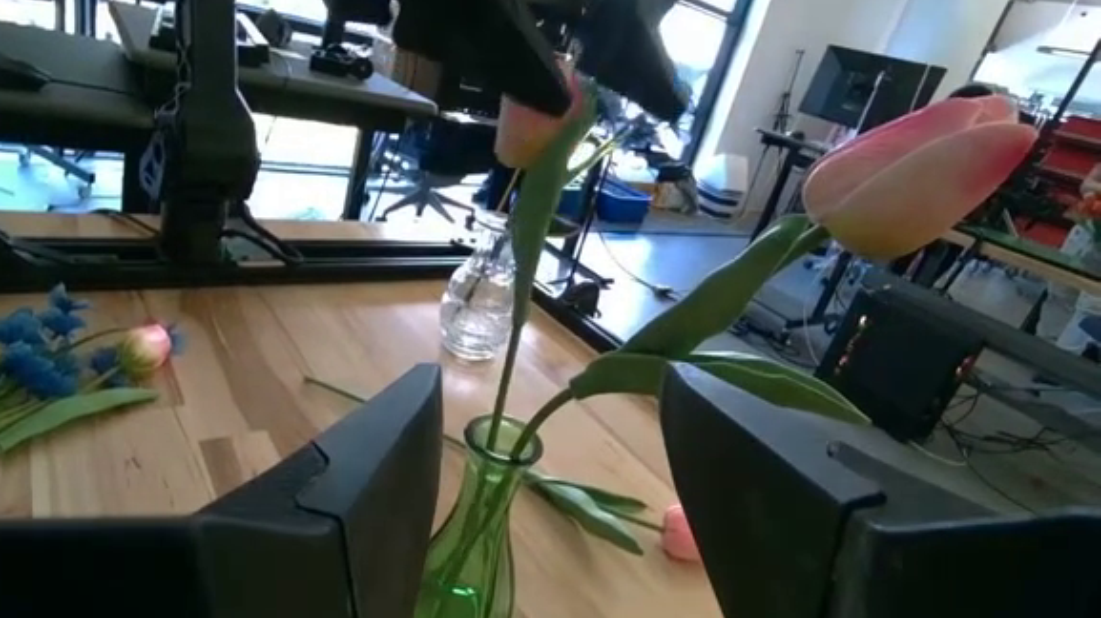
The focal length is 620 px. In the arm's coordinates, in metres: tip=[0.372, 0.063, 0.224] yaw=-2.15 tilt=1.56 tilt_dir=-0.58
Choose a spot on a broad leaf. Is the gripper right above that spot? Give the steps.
Broad leaf: pixel (77, 407)
Going straight down, the gripper lands: below the image
Offset right in the image ≈ -0.241 m
Offset up in the image ≈ 0.242 m
Image right, in the arm's axes = (cos(yaw), sin(yaw)) = (cos(-2.15), sin(-2.15)) = (-0.547, -0.837)
Image up, in the arm's axes = (-sin(yaw), cos(yaw)) = (0.837, -0.547)
Move = offset right × image right + offset up × image up = -0.241 × (-0.547, -0.837) + 0.242 × (0.837, -0.547) = (0.334, 0.069) m
Target = tip + move = (0.372, 0.063) + (0.334, 0.069) = (0.706, 0.132) m
Length of the move = √(0.334² + 0.069²) = 0.341 m
Lined up (within 0.02 m)? 0.341 ≥ 0.02, so no
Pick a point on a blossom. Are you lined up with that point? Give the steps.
Blossom: pixel (895, 187)
Going straight down, the gripper lands: below the image
Offset right in the image ≈ 0.071 m
Offset up in the image ≈ 0.044 m
Image right, in the arm's axes = (cos(yaw), sin(yaw)) = (cos(-2.15), sin(-2.15)) = (-0.547, -0.837)
Image up, in the arm's axes = (-sin(yaw), cos(yaw)) = (0.837, -0.547)
Move = offset right × image right + offset up × image up = 0.071 × (-0.547, -0.837) + 0.044 × (0.837, -0.547) = (-0.002, -0.083) m
Target = tip + move = (0.372, 0.063) + (-0.002, -0.083) = (0.370, -0.020) m
Length of the move = √((-0.002)² + (-0.083)²) = 0.083 m
Lined up (within 0.02 m)? 0.083 ≥ 0.02, so no
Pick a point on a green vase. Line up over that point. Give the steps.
Green vase: pixel (466, 594)
Going straight down, the gripper lands: below the image
Offset right in the image ≈ 0.014 m
Offset up in the image ≈ 0.125 m
Image right, in the arm's axes = (cos(yaw), sin(yaw)) = (cos(-2.15), sin(-2.15)) = (-0.547, -0.837)
Image up, in the arm's axes = (-sin(yaw), cos(yaw)) = (0.837, -0.547)
Move = offset right × image right + offset up × image up = 0.014 × (-0.547, -0.837) + 0.125 × (0.837, -0.547) = (0.097, -0.080) m
Target = tip + move = (0.372, 0.063) + (0.097, -0.080) = (0.469, -0.017) m
Length of the move = √(0.097² + (-0.080)²) = 0.126 m
Lined up to begin with (within 0.02 m)? 0.126 ≥ 0.02, so no
